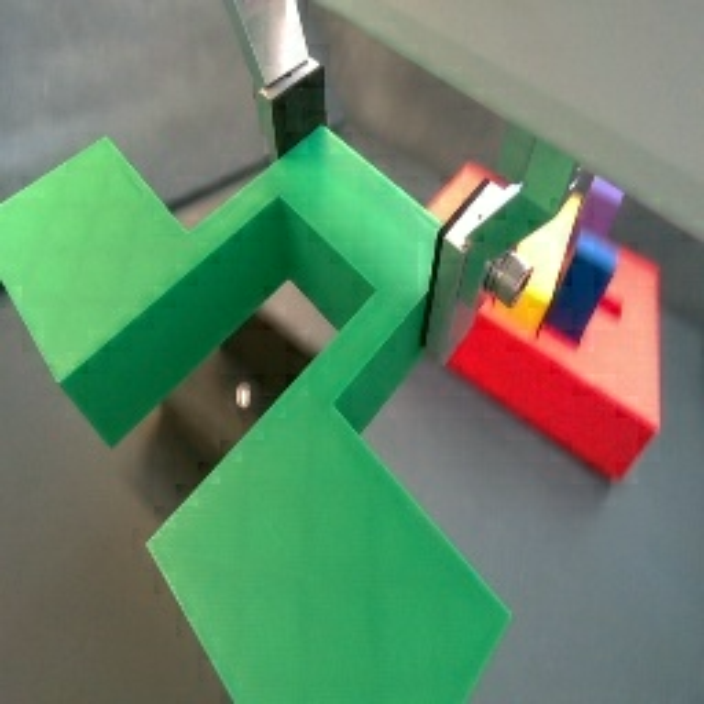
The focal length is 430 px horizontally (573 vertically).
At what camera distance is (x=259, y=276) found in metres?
0.16

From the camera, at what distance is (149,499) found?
0.26m

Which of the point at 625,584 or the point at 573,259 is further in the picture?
the point at 573,259

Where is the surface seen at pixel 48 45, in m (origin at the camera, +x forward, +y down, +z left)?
(0.373, -0.201, 0.260)

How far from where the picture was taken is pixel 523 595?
27.2 cm

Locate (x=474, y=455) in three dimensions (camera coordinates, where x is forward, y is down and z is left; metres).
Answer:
(0.333, 0.061, -0.101)

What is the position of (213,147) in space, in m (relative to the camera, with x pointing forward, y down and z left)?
(0.485, -0.174, 0.149)

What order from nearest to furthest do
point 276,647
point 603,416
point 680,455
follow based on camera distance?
point 276,647 → point 603,416 → point 680,455

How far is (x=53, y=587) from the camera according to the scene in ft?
0.72

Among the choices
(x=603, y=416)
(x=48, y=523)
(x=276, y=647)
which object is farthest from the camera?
(x=603, y=416)

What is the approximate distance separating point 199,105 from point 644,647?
53.9 cm

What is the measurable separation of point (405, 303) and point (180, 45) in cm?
46.9

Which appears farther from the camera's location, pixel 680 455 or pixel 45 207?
pixel 680 455

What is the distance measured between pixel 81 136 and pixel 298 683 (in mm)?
421

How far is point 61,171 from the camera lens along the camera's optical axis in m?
0.15

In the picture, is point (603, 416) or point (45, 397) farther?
point (603, 416)

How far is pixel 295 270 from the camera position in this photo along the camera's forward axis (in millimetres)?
163

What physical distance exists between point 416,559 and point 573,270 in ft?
0.98

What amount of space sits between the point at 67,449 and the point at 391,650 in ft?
0.83

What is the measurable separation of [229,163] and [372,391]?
433mm

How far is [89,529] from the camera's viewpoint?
0.24 m

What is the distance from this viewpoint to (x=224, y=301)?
0.15 meters

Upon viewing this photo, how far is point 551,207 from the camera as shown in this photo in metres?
0.10
